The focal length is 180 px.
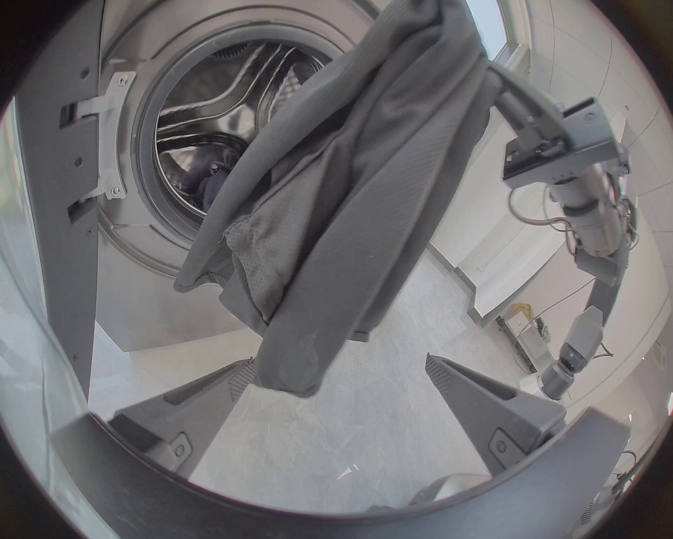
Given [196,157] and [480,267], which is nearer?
[196,157]

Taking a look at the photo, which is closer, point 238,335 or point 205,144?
point 205,144

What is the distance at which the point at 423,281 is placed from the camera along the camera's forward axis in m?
1.464

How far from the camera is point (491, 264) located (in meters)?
1.902

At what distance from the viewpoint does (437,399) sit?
624 millimetres

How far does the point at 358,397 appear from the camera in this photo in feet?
1.652

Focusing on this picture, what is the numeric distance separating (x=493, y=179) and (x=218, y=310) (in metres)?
2.680

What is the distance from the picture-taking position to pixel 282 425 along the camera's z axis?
0.355 meters

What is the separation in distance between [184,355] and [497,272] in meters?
2.887

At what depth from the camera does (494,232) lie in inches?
69.74

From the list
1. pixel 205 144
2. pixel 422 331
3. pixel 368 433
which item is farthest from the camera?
pixel 422 331

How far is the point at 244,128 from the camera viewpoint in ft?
1.119

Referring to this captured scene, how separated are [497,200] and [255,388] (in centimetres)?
265.5

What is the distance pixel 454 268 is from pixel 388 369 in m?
2.045

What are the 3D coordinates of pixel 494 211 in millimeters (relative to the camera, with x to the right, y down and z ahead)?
(1861, -675, 1659)

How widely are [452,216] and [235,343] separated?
2.476 meters

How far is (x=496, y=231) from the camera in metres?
1.749

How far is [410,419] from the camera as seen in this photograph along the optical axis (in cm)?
50.9

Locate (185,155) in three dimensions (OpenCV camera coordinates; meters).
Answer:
(-0.365, -0.276, 0.316)

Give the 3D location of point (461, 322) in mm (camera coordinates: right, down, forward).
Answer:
(1041, 445, 1299)

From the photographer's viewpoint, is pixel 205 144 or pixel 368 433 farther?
pixel 368 433

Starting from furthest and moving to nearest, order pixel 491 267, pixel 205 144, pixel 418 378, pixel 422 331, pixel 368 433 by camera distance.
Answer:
pixel 491 267, pixel 422 331, pixel 418 378, pixel 368 433, pixel 205 144

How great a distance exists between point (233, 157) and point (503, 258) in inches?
108.83
